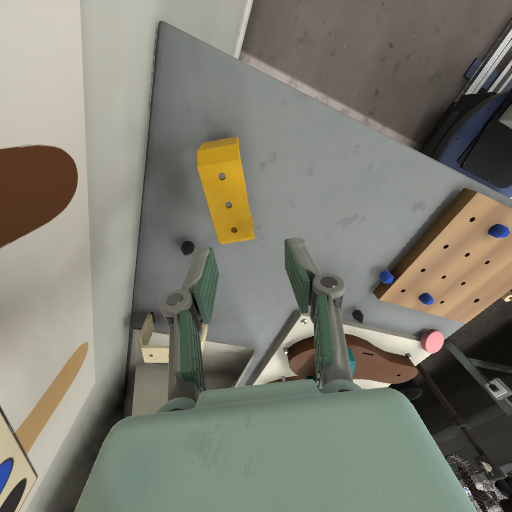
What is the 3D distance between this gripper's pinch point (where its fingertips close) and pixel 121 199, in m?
0.125

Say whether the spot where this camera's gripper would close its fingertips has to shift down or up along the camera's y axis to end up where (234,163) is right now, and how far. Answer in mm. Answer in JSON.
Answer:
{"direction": "up", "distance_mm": 71}

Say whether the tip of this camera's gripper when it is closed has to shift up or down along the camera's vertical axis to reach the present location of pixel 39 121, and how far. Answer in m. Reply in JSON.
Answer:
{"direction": "up", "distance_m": 0.058}

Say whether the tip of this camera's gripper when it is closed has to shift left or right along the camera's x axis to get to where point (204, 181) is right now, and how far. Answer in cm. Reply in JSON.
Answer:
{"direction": "left", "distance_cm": 3.3}

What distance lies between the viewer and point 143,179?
20.8 centimetres

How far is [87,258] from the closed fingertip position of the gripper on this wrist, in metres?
0.106

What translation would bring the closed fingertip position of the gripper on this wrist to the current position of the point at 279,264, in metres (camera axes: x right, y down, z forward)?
(0.032, 0.002, 0.129)

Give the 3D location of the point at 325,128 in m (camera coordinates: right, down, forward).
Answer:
(0.061, -0.112, 0.187)

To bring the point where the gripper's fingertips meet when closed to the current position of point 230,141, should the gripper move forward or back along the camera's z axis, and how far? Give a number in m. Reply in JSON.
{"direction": "forward", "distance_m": 0.024}

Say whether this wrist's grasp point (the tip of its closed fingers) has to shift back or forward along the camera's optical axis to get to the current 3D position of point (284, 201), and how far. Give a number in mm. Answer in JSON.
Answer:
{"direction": "forward", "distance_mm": 85}

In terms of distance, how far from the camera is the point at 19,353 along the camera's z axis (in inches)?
3.95

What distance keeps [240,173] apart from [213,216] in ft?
0.125

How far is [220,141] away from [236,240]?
0.260ft

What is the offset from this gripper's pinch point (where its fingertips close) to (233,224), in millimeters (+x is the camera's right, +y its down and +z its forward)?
(-15, -33, 32)

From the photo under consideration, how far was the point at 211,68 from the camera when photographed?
16.1cm

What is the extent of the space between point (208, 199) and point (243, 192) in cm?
2.6

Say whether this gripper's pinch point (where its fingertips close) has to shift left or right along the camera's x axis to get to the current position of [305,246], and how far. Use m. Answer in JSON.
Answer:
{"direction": "right", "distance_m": 0.034}

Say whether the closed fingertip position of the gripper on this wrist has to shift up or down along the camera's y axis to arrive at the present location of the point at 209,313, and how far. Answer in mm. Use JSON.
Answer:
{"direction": "down", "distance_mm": 23}

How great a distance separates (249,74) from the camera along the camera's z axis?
164 millimetres

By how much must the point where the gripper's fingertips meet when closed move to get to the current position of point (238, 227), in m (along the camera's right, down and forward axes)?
(-0.011, -0.031, 0.033)
